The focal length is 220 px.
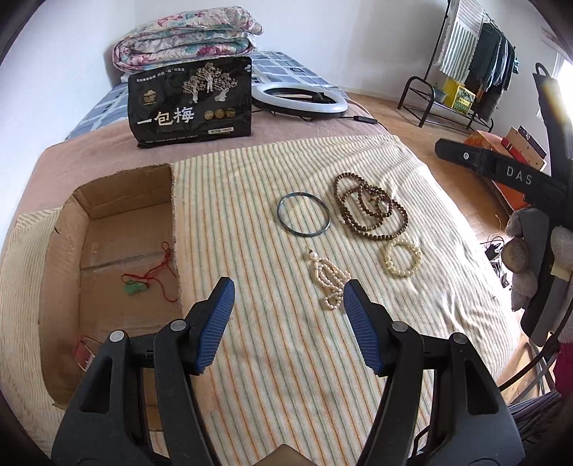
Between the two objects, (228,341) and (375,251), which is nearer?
(228,341)

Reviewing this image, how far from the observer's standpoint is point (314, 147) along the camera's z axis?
1.272 feet

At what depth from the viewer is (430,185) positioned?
0.374m

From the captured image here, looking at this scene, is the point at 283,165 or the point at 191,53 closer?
the point at 283,165

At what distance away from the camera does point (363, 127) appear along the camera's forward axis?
18.80 inches

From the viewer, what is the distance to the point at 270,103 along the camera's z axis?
1.445 ft

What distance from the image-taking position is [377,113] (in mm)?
1434

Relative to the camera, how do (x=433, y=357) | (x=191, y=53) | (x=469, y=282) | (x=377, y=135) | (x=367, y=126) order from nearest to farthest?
(x=433, y=357), (x=469, y=282), (x=377, y=135), (x=367, y=126), (x=191, y=53)

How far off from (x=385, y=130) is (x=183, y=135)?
1.607 feet

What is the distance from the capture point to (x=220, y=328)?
0.087 m

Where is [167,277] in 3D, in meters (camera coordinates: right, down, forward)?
(-0.127, 0.055, 0.204)

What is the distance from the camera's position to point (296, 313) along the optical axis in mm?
209

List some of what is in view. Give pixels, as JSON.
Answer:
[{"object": "dark bangle", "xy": [303, 214]}, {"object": "small pearl string", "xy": [330, 280]}, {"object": "shallow cardboard box", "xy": [59, 251]}, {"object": "red cord", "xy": [134, 288]}, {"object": "long brown bead necklace", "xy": [371, 210]}, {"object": "cream bead bracelet", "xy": [402, 258]}]

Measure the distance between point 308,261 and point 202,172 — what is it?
20.5 centimetres

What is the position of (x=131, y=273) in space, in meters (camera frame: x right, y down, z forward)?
(-0.174, 0.053, 0.198)

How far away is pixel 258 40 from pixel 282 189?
4.953 ft

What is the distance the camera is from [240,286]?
217 mm

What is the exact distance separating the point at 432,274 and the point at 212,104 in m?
0.442
